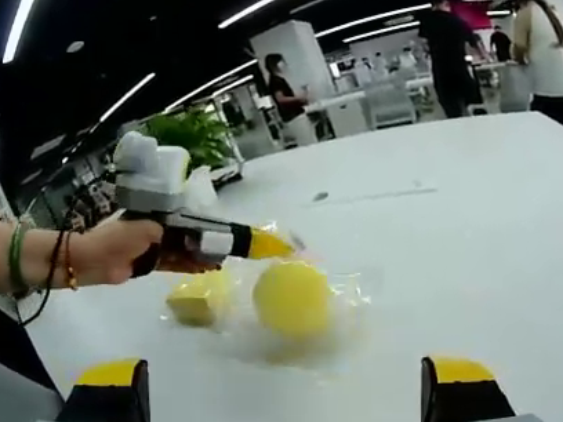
Q: between the leafy green plant at (192, 130) and the round yellow silicone block at (290, 294) which is further from camera
A: the leafy green plant
Q: Compared to 100 millimetres, is the round yellow silicone block at (290, 294) wider?
A: no
Q: Checking: how far is the leafy green plant at (192, 130) from the round yellow silicone block at (290, 294)? A rough figure will do.
A: 686 millimetres
